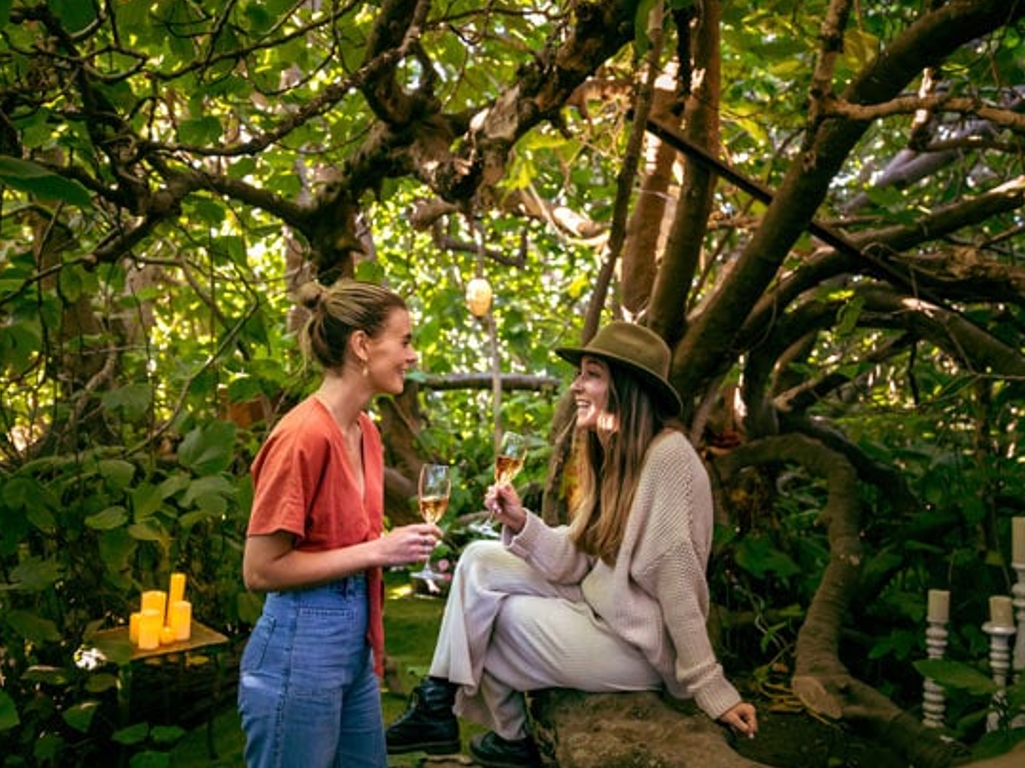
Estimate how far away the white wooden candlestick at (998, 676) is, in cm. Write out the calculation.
Endpoints: (992, 621), (992, 731)
Actual span ~ 38.6 cm
Span in pixels = 731 - 621 = 110 px
Focal length ~ 960 px
Depth = focal length * actual span / span in pixels = 960 * 38.6 / 110 = 336.9 cm
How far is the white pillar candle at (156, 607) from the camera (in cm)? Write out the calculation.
Endpoints: (163, 591), (163, 624)
Actual span ~ 12.7 cm
Span in pixels = 624 - 591 = 33 px
Depth = focal length * actual span / span in pixels = 960 * 12.7 / 33 = 369.5 cm
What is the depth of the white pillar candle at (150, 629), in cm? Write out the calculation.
Endpoints: (152, 609), (149, 650)
Actual span ~ 15.4 cm
Span in pixels = sqrt((152 - 149)**2 + (650 - 609)**2) = 41 px
Depth = focal length * actual span / span in pixels = 960 * 15.4 / 41 = 360.6 cm
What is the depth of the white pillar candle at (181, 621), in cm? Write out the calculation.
Endpoints: (179, 600), (179, 641)
Actual span ~ 15.8 cm
Span in pixels = 641 - 600 = 41 px
Depth = focal length * actual span / span in pixels = 960 * 15.8 / 41 = 370.0 cm
